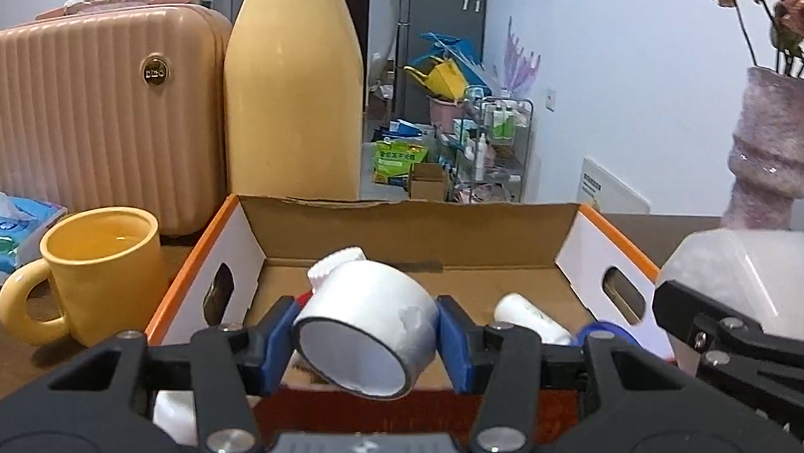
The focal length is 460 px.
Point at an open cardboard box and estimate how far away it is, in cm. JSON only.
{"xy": [412, 226], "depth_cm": 41.3}
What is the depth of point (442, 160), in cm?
257.4
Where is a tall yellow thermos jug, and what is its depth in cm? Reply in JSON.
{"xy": [294, 90], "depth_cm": 40.1}
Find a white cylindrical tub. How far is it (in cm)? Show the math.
Pixel: (369, 320)
Edge pixels: (311, 296), (429, 364)
Apparent size = sqrt((429 - 311)^2 + (364 - 296)^2) = 136 px
Actual size ≈ 4.0 cm
Depth = focal length * actual size / apparent size = 460 * 4.0 / 136 = 13.5 cm
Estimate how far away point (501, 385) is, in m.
0.076
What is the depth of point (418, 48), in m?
2.792
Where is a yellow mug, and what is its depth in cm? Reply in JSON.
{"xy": [103, 274], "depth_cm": 26.8}
